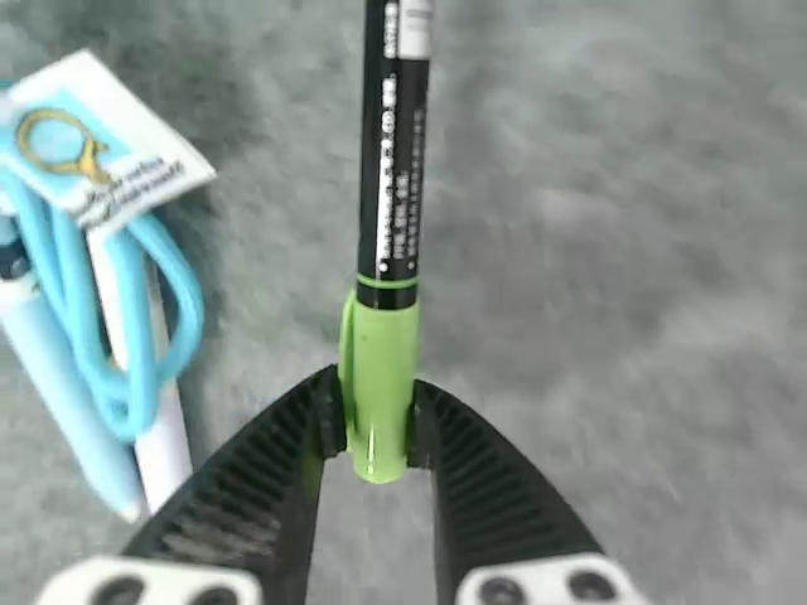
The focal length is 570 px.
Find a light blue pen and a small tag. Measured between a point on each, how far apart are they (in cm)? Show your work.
Light blue pen: pixel (32, 327), depth ≈ 13.2 cm
Small tag: pixel (85, 144), depth ≈ 10.5 cm
Offset in the image plane ≈ 4.5 cm
Depth offset = 13.2 − 10.5 = 2.7 cm
Total distance = √(offset in the image plane² + depth offset²) = √(4.5² + 2.7²) = 5.2 cm
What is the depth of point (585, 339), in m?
0.144
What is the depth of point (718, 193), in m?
0.128
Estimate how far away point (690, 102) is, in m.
0.120
